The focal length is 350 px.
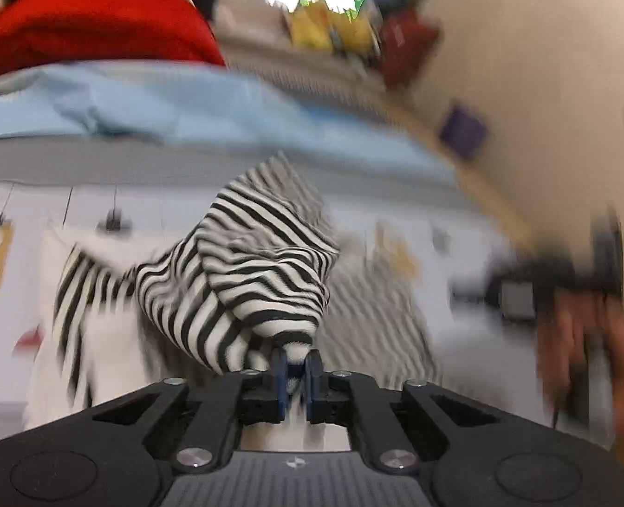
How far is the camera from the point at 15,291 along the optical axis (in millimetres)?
250

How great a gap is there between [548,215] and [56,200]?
1471mm

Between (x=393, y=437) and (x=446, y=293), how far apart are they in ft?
1.744

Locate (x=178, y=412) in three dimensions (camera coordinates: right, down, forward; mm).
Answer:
(-34, 40, 76)

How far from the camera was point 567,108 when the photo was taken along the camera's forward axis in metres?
0.982

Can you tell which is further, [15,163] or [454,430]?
[15,163]

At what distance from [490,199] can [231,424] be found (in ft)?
3.588

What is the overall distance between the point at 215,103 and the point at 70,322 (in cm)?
48.2

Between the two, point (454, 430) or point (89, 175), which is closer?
point (454, 430)

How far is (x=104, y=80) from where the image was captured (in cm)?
47.8

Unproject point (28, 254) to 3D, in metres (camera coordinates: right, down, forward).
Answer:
(-0.315, -0.004, 0.286)

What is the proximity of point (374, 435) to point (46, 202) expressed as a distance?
1.547 feet

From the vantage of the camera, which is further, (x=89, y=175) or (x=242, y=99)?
(x=242, y=99)

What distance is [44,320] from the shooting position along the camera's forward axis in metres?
0.249

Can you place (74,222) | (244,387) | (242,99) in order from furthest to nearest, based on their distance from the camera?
(242,99) → (74,222) → (244,387)

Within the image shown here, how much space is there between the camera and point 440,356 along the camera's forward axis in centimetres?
43.0

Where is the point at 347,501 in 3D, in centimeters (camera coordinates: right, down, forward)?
(0.7, 4.1, 4.6)

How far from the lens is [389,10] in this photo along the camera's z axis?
145.7cm

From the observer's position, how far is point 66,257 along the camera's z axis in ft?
1.015

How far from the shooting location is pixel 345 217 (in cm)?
59.7

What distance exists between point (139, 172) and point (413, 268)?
1.540ft

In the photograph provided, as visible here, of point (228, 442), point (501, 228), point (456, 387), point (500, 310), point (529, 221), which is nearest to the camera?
point (228, 442)

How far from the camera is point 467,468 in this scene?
0.167ft
